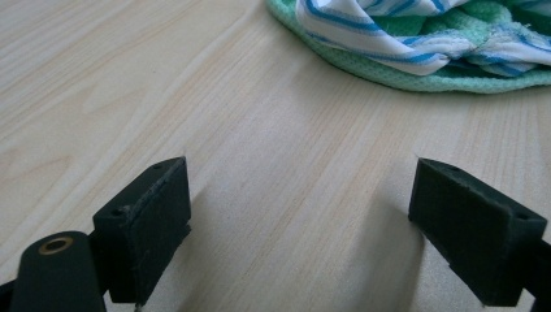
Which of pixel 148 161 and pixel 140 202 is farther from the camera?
pixel 148 161

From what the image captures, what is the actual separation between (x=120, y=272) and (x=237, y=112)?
0.079 metres

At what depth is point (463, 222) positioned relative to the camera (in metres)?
0.070

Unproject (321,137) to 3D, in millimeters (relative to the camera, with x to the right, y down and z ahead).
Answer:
(19, -8, 119)

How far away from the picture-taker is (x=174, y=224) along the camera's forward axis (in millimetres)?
79

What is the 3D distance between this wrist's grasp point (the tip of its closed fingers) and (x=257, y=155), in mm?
18

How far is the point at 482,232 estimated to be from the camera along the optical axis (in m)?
0.065

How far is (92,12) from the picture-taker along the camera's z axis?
0.156 meters

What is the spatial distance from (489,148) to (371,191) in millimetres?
56

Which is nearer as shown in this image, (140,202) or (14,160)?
(140,202)

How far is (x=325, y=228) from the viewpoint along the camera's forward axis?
0.101m

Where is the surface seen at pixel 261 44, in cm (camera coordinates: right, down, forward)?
(-0.7, -5.7, 14.4)

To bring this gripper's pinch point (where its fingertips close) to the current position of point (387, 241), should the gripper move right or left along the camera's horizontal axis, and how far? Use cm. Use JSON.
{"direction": "right", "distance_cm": 3.0}

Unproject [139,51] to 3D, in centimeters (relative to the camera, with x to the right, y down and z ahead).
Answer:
(-6.9, -5.3, 14.2)

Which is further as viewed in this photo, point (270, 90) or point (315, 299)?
point (270, 90)

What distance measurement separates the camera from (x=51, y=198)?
106mm

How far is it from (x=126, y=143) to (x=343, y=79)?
0.100 m

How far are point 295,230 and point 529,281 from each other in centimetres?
6.2

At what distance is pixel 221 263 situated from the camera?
3.77 inches

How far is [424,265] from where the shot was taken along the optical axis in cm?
9.6

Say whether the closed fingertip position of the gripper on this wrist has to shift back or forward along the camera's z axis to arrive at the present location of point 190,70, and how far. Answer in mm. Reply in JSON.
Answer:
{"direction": "forward", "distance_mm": 22}

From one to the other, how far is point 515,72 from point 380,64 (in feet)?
0.183

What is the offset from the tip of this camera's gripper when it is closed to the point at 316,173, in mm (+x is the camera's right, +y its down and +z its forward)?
(6, -1, -2)

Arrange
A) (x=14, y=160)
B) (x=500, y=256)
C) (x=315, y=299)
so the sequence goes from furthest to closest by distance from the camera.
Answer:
(x=14, y=160)
(x=315, y=299)
(x=500, y=256)

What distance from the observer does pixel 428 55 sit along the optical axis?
0.350 feet

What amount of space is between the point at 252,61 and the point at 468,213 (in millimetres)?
109

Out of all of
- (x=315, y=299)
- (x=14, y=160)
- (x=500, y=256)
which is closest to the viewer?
(x=500, y=256)
